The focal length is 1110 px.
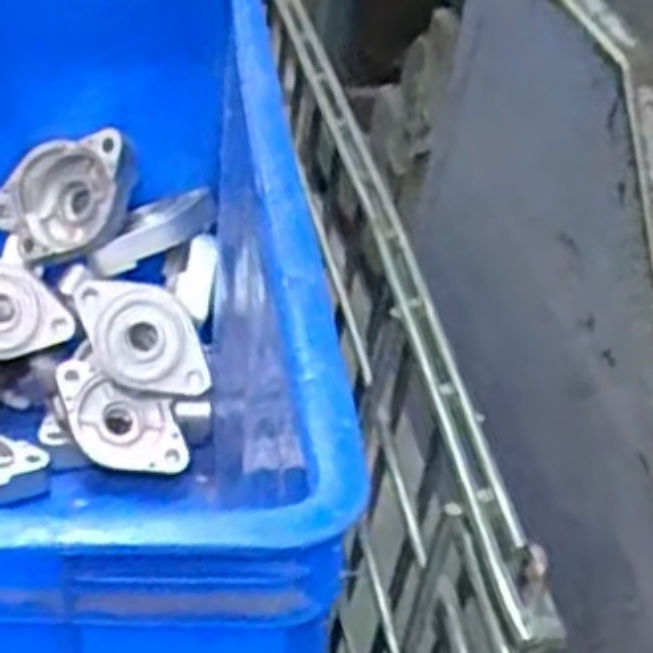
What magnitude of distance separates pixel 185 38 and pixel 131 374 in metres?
0.228

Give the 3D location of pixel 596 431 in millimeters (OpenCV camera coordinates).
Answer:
(96, 39, 417)

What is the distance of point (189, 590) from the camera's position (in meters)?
0.309

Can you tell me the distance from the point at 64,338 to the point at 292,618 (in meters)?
0.470

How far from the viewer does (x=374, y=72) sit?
2.155 m

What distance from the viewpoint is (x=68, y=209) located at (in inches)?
29.31

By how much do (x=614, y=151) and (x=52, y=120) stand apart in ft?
1.616

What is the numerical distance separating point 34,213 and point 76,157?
0.154ft

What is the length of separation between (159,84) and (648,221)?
46.9 cm

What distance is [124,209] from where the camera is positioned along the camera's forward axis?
0.736 meters

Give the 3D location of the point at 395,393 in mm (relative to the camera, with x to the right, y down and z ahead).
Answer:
(26, 27, 446)

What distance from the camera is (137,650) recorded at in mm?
316

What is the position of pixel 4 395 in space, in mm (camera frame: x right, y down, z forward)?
(-228, 48, 767)

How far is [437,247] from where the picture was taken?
0.593 metres

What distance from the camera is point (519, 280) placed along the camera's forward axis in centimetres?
48.6

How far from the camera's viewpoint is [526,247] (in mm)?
481

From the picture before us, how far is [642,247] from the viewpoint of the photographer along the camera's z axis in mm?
394
